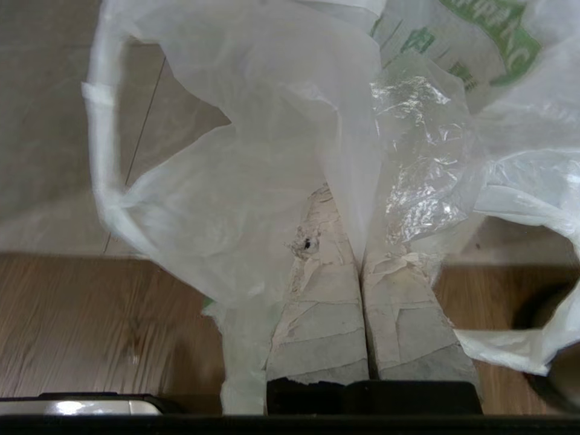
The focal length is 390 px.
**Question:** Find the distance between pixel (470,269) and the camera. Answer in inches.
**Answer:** 27.9 inches

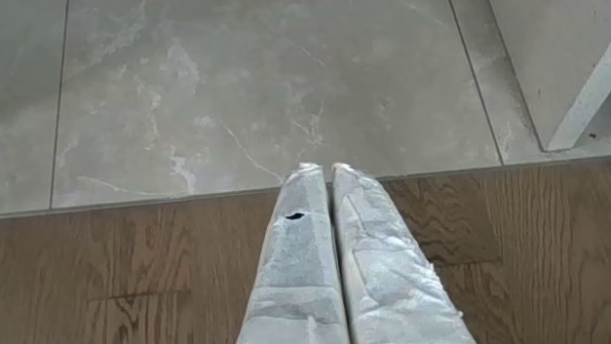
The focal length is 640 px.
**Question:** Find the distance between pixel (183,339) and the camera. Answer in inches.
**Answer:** 28.8 inches

